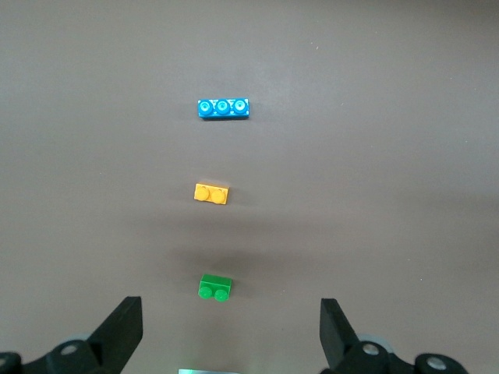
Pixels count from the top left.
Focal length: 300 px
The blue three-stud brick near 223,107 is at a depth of 55.3 cm.
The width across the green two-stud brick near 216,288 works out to 6.2 cm.
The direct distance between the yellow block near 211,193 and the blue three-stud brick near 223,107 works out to 16.3 cm.
